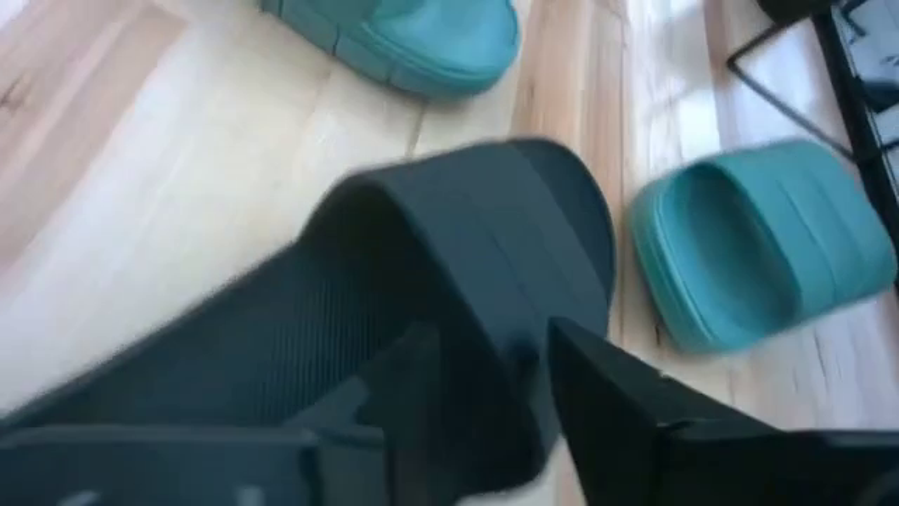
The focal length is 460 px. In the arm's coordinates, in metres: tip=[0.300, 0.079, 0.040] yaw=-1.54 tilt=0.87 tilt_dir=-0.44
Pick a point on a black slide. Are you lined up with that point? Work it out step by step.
Black slide: at (488, 250)
Where the gripper would land if lowered straight down: (494, 333)
Offset right in the image ≈ 0.002 m
Offset up in the image ≈ 0.022 m
Image right, in the arm's axes = (cos(yaw), sin(yaw)) = (cos(-1.54), sin(-1.54)) = (0.031, -1.000)
Image up, in the arm's axes = (-sin(yaw), cos(yaw)) = (1.000, 0.031)
Move = offset right · image right + offset up · image up = 0.002 · (0.031, -1.000) + 0.022 · (1.000, 0.031) = (0.022, -0.001) m
Target = tip + move = (0.300, 0.079) + (0.022, -0.001) = (0.322, 0.078) m
Length of the move = √(0.022² + (-0.001)²) = 0.022 m
Lined up (within 0.02 m)? 0.022 ≥ 0.02, so no
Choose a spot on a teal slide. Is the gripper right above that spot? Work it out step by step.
Teal slide: at (763, 243)
Where the gripper would land if lowered straight down: (494, 333)
Offset right in the image ≈ 0.170 m
Offset up in the image ≈ 0.065 m
Image right, in the arm's axes = (cos(yaw), sin(yaw)) = (cos(-1.54), sin(-1.54)) = (0.031, -1.000)
Image up, in the arm's axes = (-sin(yaw), cos(yaw)) = (1.000, 0.031)
Move = offset right · image right + offset up · image up = 0.170 · (0.031, -1.000) + 0.065 · (1.000, 0.031) = (0.070, -0.168) m
Target = tip + move = (0.300, 0.079) + (0.070, -0.168) = (0.370, -0.089) m
Length of the move = √(0.070² + (-0.168)²) = 0.182 m
Lined up (within 0.02 m)? 0.182 ≥ 0.02, so no
